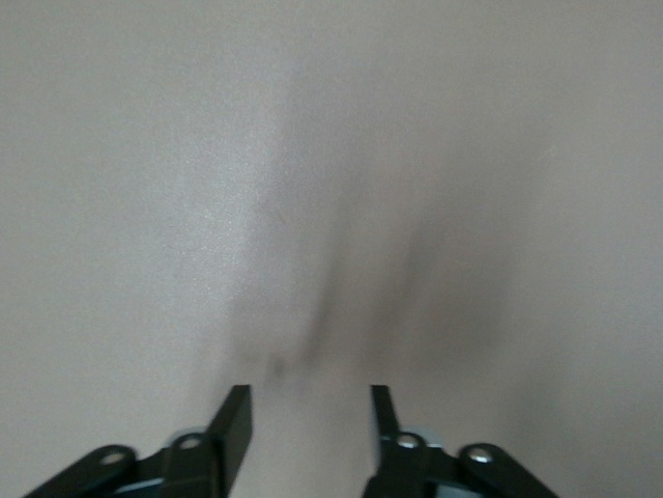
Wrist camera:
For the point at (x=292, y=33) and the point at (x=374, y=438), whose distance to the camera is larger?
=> The point at (x=292, y=33)
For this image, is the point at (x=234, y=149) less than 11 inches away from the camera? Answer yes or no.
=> Yes
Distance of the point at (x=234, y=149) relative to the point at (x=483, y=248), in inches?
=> 5.0 inches
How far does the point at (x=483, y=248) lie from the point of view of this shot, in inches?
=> 7.7 inches
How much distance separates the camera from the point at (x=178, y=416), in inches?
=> 7.6 inches
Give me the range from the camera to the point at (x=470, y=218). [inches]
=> 7.7 inches
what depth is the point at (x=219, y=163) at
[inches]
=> 7.4 inches
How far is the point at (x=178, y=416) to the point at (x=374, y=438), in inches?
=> 4.2 inches
